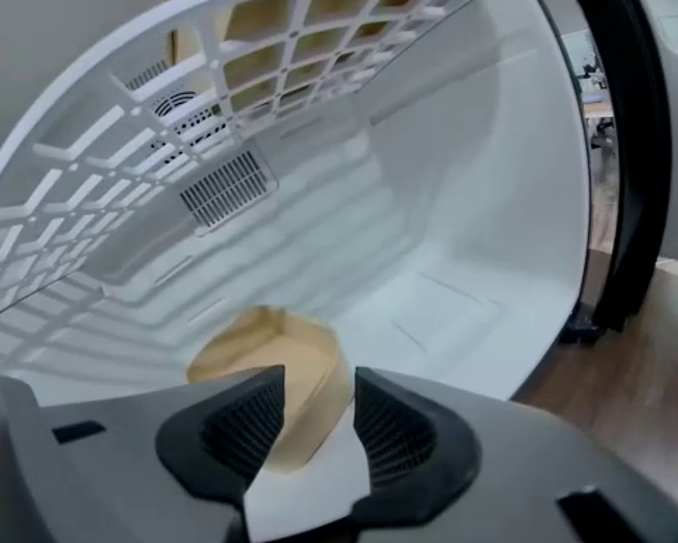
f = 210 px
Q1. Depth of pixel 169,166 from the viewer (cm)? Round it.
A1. Approx. 12 cm.

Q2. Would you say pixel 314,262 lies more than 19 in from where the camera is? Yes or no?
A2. No.

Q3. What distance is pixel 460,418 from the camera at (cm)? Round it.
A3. Approx. 5 cm.

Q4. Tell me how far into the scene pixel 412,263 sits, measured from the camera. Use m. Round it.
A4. Approx. 0.25 m.

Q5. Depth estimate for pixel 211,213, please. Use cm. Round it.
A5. Approx. 20 cm.

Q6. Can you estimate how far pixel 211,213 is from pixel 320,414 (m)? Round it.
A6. Approx. 0.21 m.

